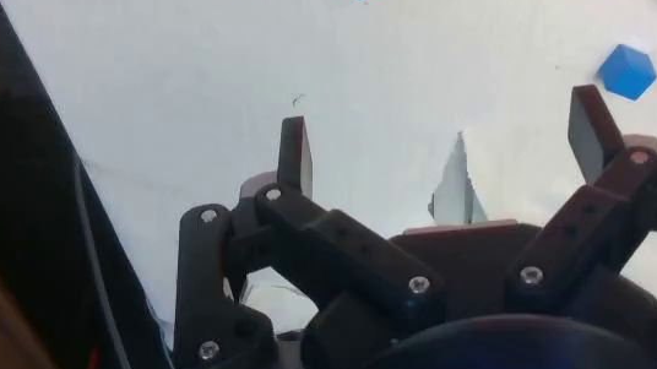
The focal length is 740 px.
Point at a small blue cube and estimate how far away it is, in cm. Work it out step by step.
Position in the image: (626, 72)
Edges: (609, 55), (645, 91)
Size in the image = √((645 - 609)² + (91 - 55)²) = 51 px
Physical size ≈ 4.2 cm
Depth = focal length × physical size / size in the image = 740 × 4.2 / 51 = 60.9 cm
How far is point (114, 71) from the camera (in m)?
0.658
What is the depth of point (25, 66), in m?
1.591
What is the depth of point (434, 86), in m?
0.655
